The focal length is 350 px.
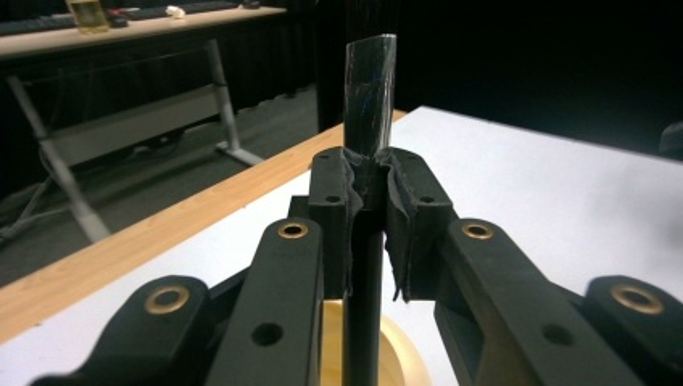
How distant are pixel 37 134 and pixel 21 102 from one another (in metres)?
0.12

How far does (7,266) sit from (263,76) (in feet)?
5.87

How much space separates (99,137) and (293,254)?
177.2cm

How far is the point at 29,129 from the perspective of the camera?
4.376 ft

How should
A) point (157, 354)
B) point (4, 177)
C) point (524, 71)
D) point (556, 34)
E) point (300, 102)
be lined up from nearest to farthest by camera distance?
point (157, 354)
point (556, 34)
point (524, 71)
point (4, 177)
point (300, 102)

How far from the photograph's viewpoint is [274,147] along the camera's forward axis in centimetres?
209.3

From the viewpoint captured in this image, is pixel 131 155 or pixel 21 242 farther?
pixel 131 155

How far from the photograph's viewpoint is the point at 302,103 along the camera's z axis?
274.5 cm

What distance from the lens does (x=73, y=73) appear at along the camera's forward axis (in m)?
1.38

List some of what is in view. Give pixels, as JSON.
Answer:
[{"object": "flat black stick", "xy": [369, 89]}]

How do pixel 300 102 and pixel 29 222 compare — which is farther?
pixel 300 102

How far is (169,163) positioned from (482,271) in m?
2.13

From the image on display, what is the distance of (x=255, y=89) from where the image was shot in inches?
99.09

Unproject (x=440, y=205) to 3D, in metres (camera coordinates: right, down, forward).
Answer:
(0.022, 0.003, 0.078)

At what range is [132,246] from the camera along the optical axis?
1.231 ft

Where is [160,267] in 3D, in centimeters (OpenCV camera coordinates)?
(-16.8, 6.9, 32.3)

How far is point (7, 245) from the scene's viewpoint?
1425 mm

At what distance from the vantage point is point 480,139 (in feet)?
1.77
